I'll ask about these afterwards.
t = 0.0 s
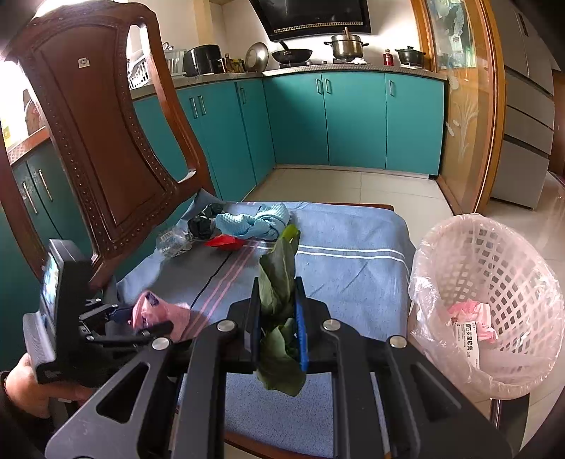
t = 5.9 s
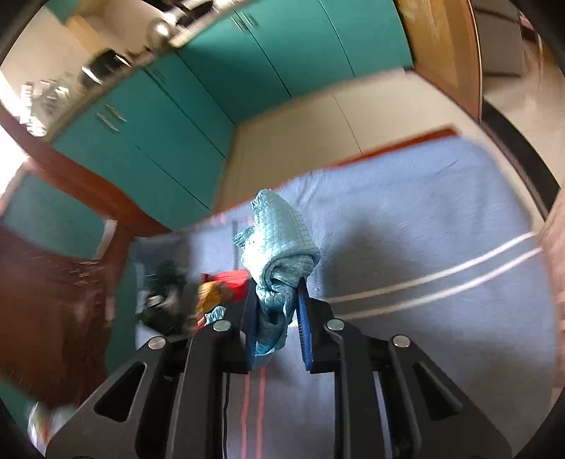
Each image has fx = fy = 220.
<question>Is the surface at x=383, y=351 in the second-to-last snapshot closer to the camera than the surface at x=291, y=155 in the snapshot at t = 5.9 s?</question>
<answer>yes</answer>
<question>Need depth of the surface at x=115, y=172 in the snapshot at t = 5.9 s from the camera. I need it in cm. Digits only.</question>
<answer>51.6</answer>
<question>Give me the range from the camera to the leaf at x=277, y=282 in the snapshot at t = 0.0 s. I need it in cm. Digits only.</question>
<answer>11.2</answer>
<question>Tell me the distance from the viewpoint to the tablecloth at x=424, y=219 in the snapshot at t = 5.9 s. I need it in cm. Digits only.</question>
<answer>12.9</answer>
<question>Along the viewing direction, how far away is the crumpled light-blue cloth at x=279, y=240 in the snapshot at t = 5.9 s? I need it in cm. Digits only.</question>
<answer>10.9</answer>
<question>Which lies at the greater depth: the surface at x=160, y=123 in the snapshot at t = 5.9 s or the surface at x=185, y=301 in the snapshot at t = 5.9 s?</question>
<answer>surface at x=160, y=123 in the snapshot at t = 5.9 s</answer>
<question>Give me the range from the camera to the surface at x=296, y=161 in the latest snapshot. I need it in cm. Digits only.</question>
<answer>93.0</answer>
